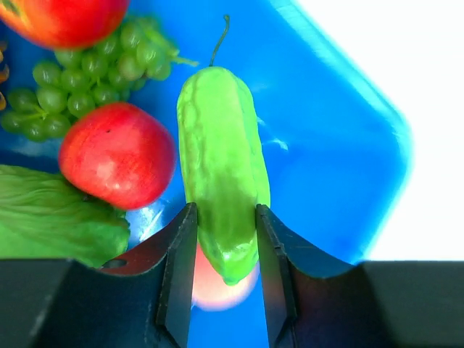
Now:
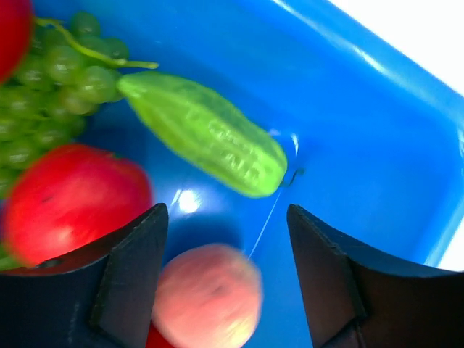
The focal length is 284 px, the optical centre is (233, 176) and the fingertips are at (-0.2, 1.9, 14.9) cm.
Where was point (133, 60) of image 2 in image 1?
[181, 57]
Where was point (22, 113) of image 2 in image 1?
[90, 74]
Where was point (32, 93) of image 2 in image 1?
[103, 61]
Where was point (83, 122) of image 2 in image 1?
[128, 94]
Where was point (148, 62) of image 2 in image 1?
[191, 61]
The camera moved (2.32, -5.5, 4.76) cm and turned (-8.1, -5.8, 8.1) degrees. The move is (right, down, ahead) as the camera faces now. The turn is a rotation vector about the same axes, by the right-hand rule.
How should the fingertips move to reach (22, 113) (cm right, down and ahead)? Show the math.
In image 1: (90, 74)
Lens distortion: small
Corrected for the turn = (90, 74) rotated by (8.1, 5.8, -8.1) degrees = (102, 52)
Parallax in x = 102 − 22 = 80 px
Pixels from centre = 102 − 233 = -131 px
Depth = (focal length × move right − pixels from centre × move ahead) ÷ parallax = (284 × 2.32 − (-131) × 4.76) ÷ 80 = (658.88 − (-623.56)) ÷ 80 = 1282.44 ÷ 80 = 16.0 cm
Right of the camera ≈ -12.1 cm
Down from the camera ≈ -3.6 cm
From the fingertips = (right, down, depth) − fingertips = (-12.1, -3.6, 16.0) − (-0.2, 1.9, 14.9) = (-11.9, -5.5, 1.1) cm
Between the fingers? no
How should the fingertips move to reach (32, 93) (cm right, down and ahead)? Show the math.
In image 1: (103, 61)
Lens distortion: small
Corrected for the turn = (103, 61) rotated by (8.1, 5.8, -8.1) degrees = (111, 36)
Parallax in x = 111 − 32 = 79 px
Pixels from centre = 111 − 233 = -122 px
Depth = (focal length × move right − pixels from centre × move ahead) ÷ parallax = (284 × 2.32 − (-122) × 4.76) ÷ 79 = (658.88 − (-580.72)) ÷ 79 = 1239.6 ÷ 79 = 15.7 cm
Right of the camera = (x − centre x) × depth ÷ focal length = (32 − 233) × 15.7 ÷ 284 = -11.1 cm
Down from the camera = (y − centre y) × depth ÷ focal length = (93 − 176) × 15.7 ÷ 284 = -4.6 cm
From the fingertips = (right, down, depth) − fingertips = (-11.1, -4.6, 15.7) − (-0.2, 1.9, 14.9) = (-10.9, -6.5, 0.8) cm
Between the fingers? no
